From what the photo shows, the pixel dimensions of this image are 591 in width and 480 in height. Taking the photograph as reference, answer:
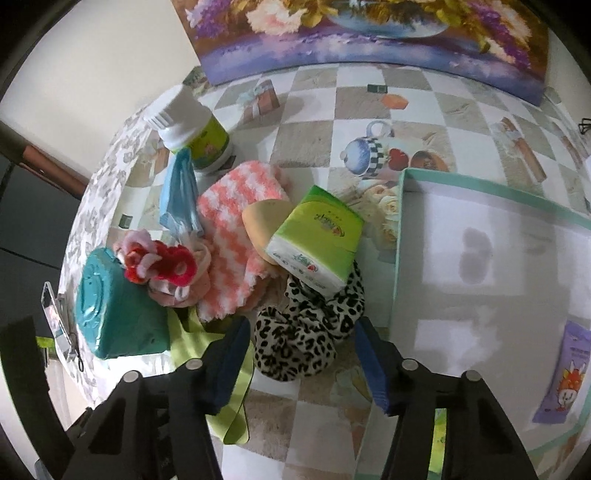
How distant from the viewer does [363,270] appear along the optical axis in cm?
16.6

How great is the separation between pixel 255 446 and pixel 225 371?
0.459ft

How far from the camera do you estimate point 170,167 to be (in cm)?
16.9

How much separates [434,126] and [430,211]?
109mm

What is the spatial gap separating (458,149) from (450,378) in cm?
21.0

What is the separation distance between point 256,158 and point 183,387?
0.221 metres

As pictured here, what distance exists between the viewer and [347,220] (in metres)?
0.146

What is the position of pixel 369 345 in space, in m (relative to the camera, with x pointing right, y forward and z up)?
(0.030, 0.091, -0.037)

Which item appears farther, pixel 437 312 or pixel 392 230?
pixel 392 230

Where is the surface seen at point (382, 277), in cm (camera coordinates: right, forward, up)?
(6.2, 16.1, -1.3)

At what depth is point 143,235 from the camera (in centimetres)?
11.4

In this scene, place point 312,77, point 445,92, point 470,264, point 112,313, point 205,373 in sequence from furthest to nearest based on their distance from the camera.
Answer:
point 312,77 → point 445,92 → point 470,264 → point 112,313 → point 205,373

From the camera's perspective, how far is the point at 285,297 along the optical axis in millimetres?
175

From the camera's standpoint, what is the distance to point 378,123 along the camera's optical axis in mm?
194

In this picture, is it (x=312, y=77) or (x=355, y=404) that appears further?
(x=312, y=77)

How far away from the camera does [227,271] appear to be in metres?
0.173

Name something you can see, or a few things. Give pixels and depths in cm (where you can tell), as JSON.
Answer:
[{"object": "purple packet", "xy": [565, 369]}, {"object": "floral painting", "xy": [369, 37]}, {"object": "leopard-print scrunchie", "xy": [307, 332], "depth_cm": 12.7}]

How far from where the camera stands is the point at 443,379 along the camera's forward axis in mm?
66
